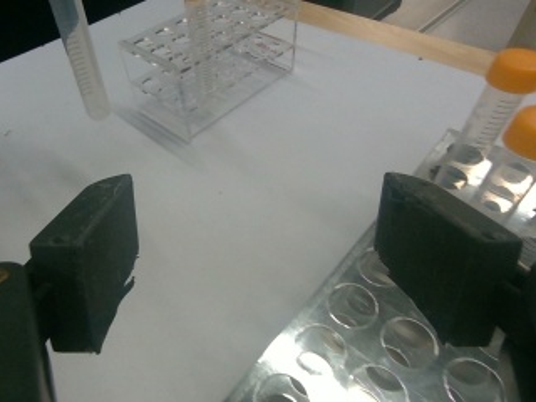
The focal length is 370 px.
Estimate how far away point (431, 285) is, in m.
0.08
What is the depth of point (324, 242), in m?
0.25
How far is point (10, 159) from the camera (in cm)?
33.4
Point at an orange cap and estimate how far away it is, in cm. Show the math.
Pixel: (518, 71)
Edges: (508, 91), (529, 49)
Apparent size = √((529 - 508)² + (91 - 49)²) = 47 px
Physical size ≈ 2.0 cm
Depth = focal length × physical size / apparent size = 370 × 2.0 / 47 = 15.7 cm
